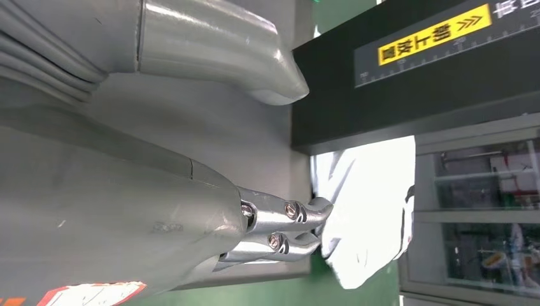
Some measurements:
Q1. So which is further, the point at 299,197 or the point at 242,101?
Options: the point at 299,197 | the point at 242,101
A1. the point at 299,197

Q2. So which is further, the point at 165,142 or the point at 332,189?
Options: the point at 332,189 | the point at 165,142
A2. the point at 332,189

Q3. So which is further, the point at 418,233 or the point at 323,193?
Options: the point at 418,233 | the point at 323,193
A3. the point at 418,233

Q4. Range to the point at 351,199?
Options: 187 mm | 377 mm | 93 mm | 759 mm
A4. 377 mm

